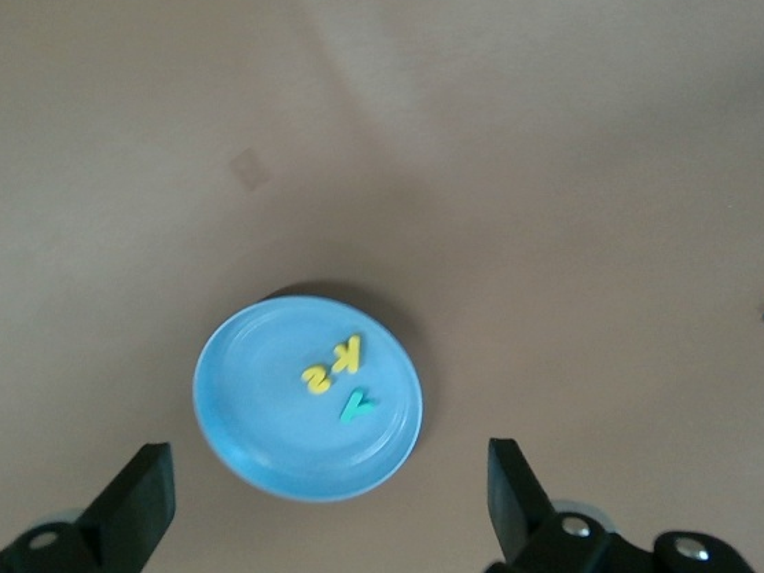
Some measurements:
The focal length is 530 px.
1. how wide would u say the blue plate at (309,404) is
7.7in.
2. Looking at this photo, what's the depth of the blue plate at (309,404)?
18.7in.
